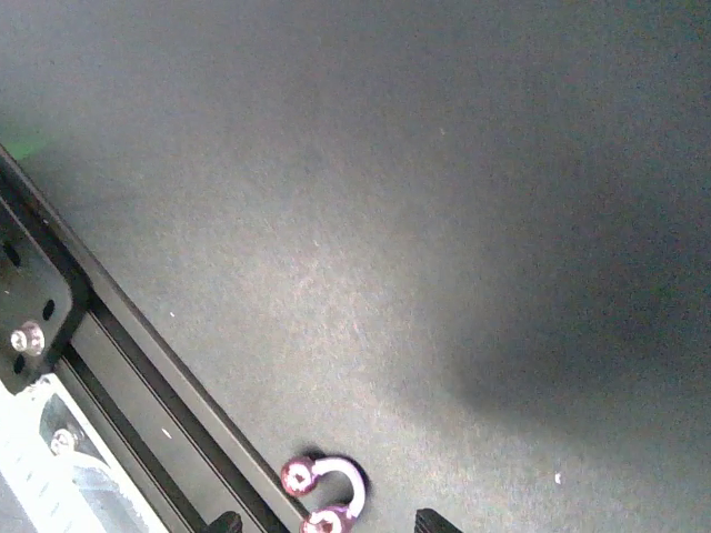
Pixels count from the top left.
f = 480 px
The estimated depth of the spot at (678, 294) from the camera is 4.9 in.
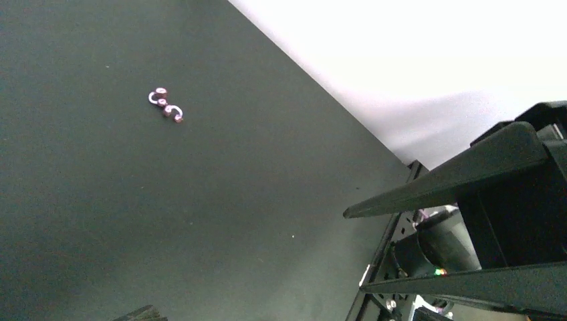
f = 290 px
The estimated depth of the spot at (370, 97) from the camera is 27.5 in.
